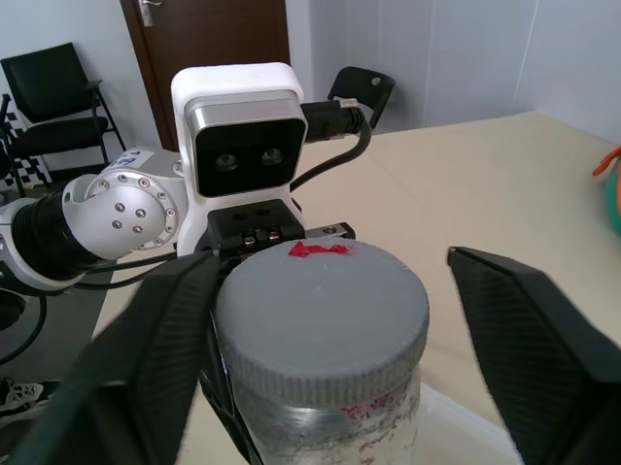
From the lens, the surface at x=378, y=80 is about 46.3 inches away.
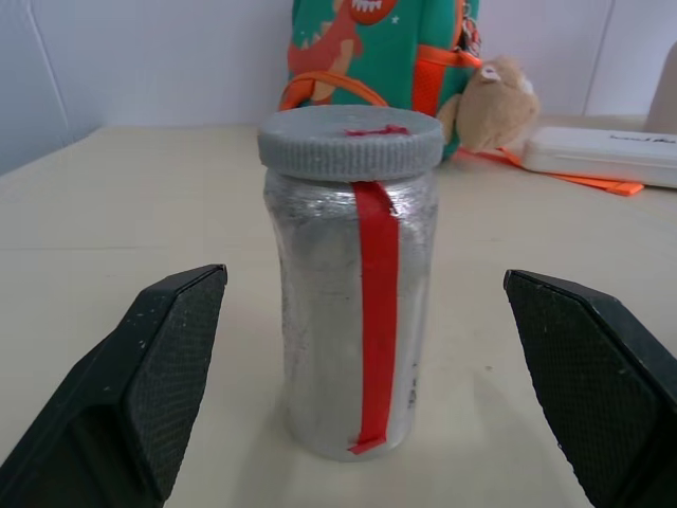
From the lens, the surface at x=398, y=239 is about 3.9 inches away.
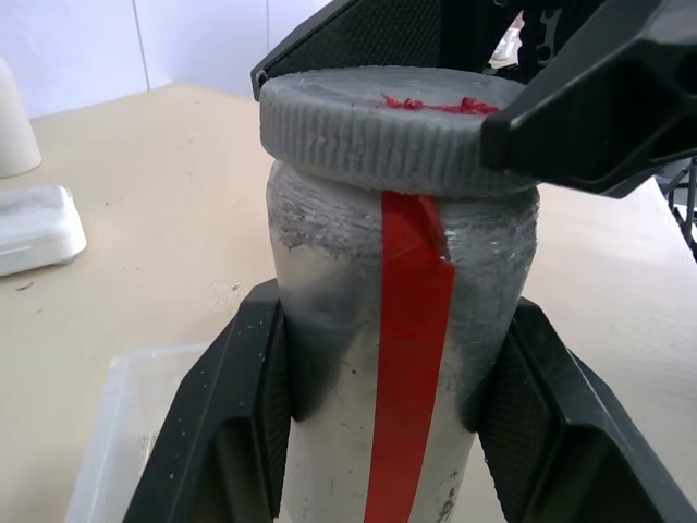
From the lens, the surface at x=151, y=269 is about 12.4 inches away.
